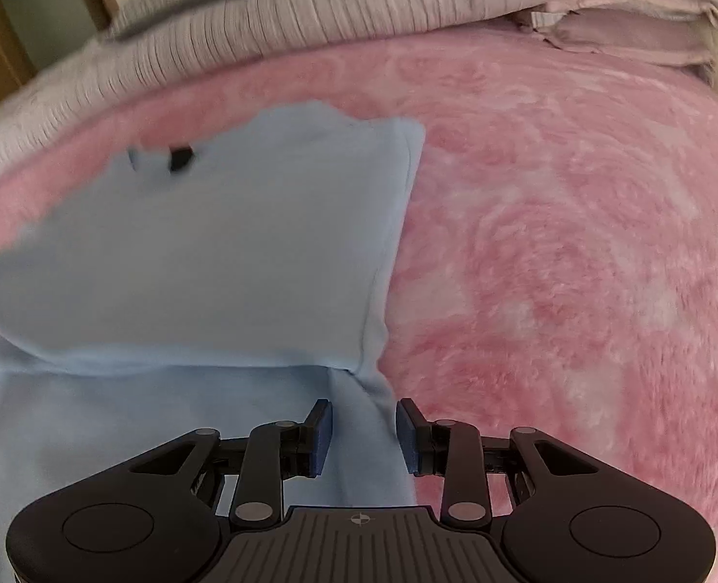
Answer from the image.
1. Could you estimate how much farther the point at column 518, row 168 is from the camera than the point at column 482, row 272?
4.8cm
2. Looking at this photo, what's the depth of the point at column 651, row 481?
12.7cm
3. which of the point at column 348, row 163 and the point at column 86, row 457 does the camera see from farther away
the point at column 348, row 163
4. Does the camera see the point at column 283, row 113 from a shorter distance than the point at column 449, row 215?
no
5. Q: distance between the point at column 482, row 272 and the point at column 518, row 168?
11.1cm
